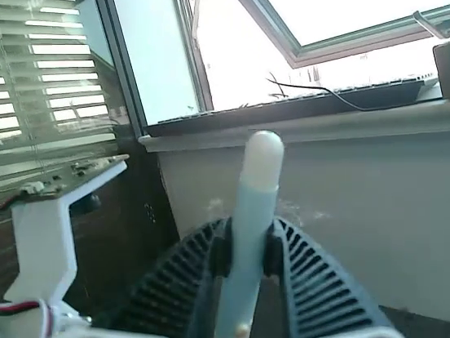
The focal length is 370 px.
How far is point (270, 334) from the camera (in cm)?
49.0
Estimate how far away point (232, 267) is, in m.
0.124
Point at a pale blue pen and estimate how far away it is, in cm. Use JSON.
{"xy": [251, 196], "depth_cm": 11.6}
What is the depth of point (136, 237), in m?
0.751
